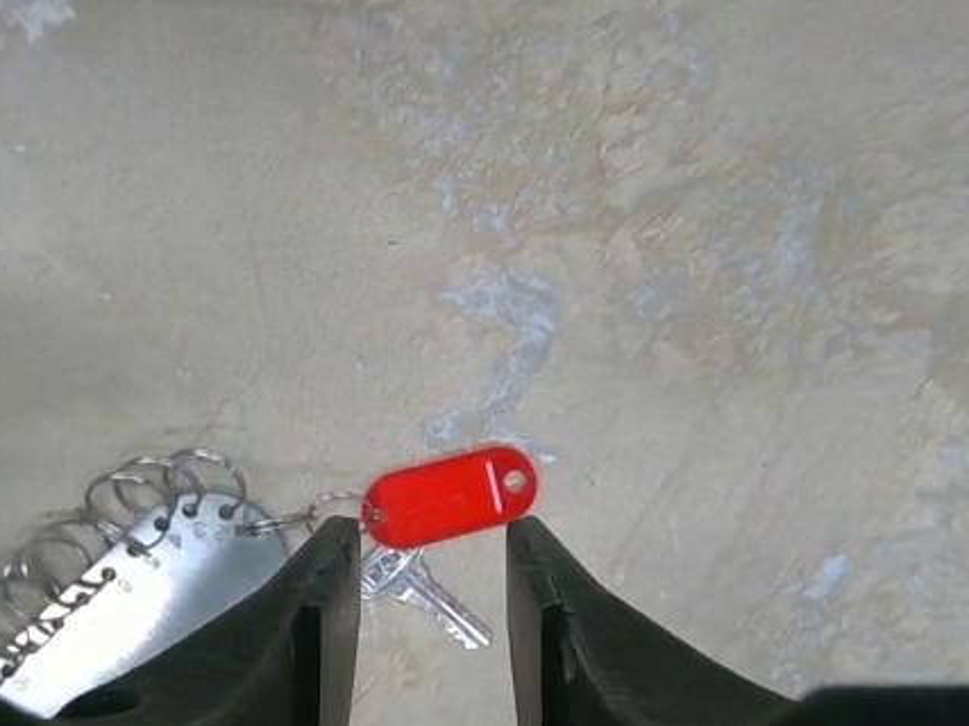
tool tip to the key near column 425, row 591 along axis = 0.045 metres
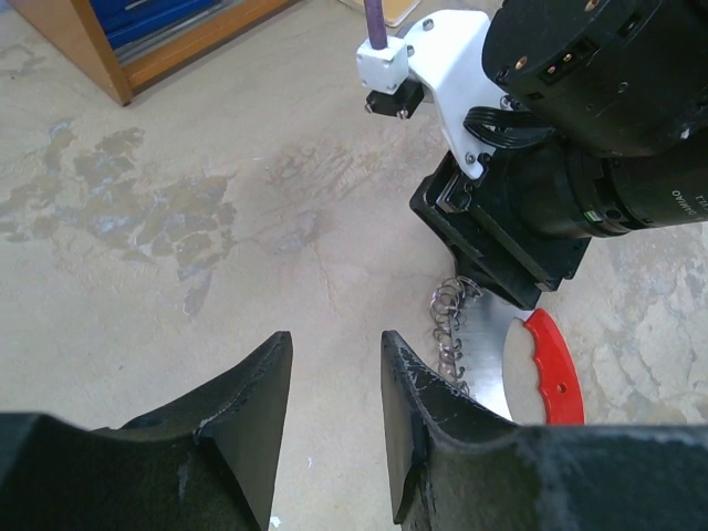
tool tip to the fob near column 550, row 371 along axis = 0.071 metres
